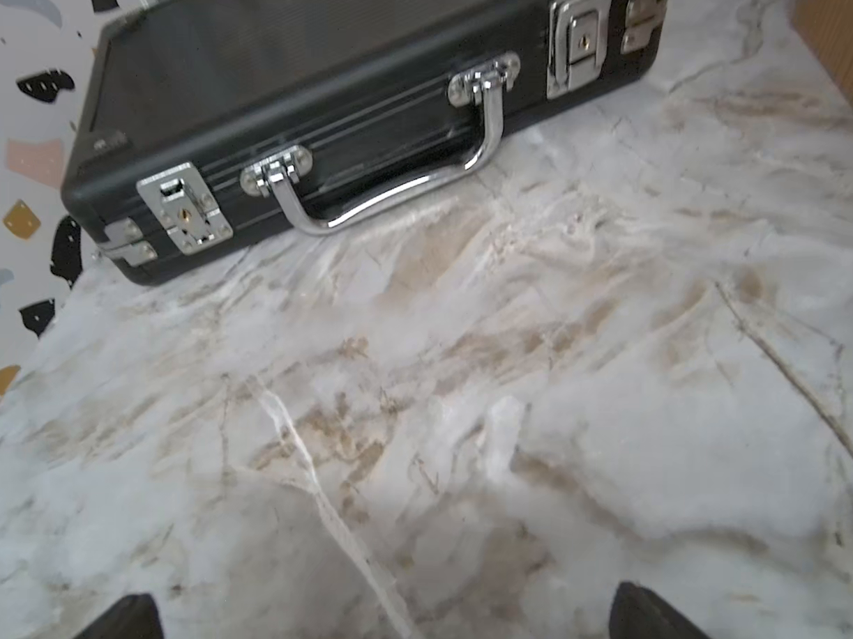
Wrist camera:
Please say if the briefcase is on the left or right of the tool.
Left.
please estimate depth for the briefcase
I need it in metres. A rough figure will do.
Approx. 0.21 metres.
